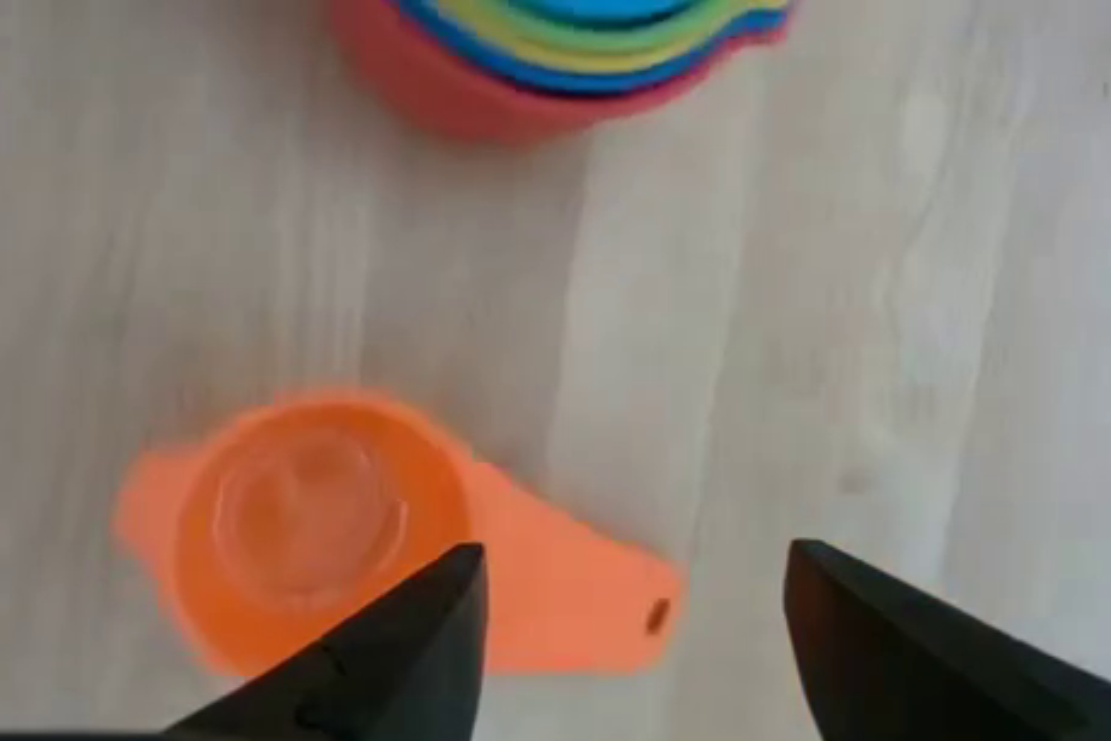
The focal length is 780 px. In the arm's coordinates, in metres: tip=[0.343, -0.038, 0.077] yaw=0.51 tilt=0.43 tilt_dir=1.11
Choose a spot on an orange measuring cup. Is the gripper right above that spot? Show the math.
Orange measuring cup: at (289, 517)
Going straight down, the gripper lands at: (483, 480)
Error right in the image: about -0.043 m
Error up in the image: about -0.006 m
Image right, in the arm's axes = (cos(yaw), sin(yaw)) = (cos(0.51), sin(0.51)) = (0.873, 0.488)
Image up, in the arm's axes = (-sin(yaw), cos(yaw)) = (-0.488, 0.873)
Move = error right * image right + error up * image up = -0.043 * (0.873, 0.488) + (-0.006) * (-0.488, 0.873) = (-0.035, -0.026) m
New position = tip + move = (0.343, -0.038) + (-0.035, -0.026) = (0.308, -0.064) m
Length of the move = sqrt((-0.035)^2 + (-0.026)^2) = 0.044 m
Lined up (within 0.02 m)? 0.044 >= 0.02, so no
